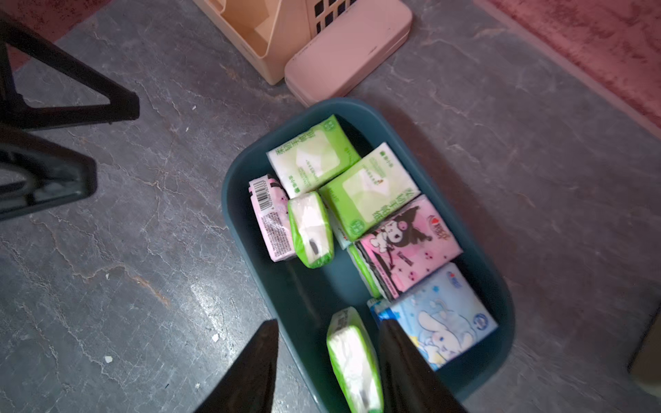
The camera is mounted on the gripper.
Judging by the picture, is the slim pink case at (x=341, y=56) right of the gripper or left of it? Right
Quick check: is the green packet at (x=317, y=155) within 270mm of the fingertips on the gripper, as the crow flies? Reply YES or NO. YES
Answer down or up: on screen, which way is the green packet from the slim pink case at (x=341, y=56)? Down
Hey, if I nudge the gripper 100mm forward, are the fingertips going to end up past the slim pink case at (x=341, y=56)? Reply YES or NO. NO
